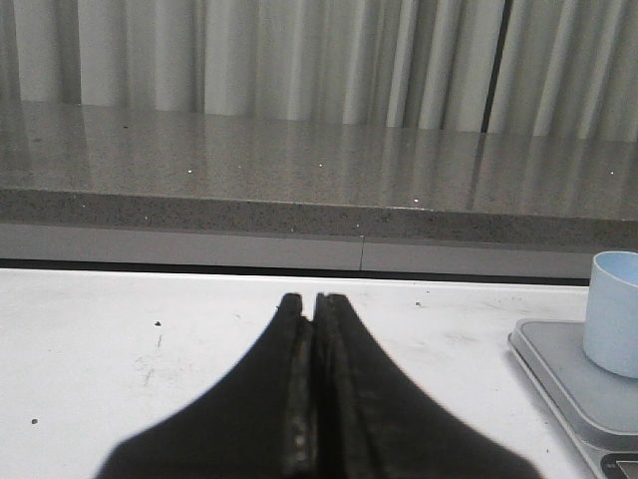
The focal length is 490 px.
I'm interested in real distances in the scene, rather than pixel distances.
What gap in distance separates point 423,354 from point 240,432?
0.43m

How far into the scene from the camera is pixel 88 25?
3.379 ft

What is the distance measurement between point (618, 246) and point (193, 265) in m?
0.53

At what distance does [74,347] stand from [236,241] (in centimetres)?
21.1

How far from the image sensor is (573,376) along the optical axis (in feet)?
1.28

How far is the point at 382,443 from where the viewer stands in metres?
0.06

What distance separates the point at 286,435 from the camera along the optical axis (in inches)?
2.47

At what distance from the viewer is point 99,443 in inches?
13.34

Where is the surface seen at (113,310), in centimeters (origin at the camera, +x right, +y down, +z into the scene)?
(-21.0, 9.5, 49.9)

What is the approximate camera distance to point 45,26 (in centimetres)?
104.4

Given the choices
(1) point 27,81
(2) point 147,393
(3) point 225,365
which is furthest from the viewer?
(1) point 27,81

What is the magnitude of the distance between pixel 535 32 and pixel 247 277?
961 millimetres

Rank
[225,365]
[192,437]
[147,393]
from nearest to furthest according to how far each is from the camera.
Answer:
[192,437], [147,393], [225,365]

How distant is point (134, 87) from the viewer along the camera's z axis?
1121 mm

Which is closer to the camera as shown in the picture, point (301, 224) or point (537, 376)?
point (537, 376)

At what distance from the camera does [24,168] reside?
2.031 ft

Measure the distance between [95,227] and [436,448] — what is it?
577mm

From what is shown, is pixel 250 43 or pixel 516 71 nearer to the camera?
pixel 250 43

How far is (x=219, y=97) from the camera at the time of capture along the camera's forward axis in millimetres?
1124

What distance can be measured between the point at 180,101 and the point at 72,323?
0.76 m

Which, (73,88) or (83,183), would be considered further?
(73,88)

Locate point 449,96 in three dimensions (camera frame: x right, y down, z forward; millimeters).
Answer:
(312, -292, 1186)

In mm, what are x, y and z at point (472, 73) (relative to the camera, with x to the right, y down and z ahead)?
(355, -336, 1147)
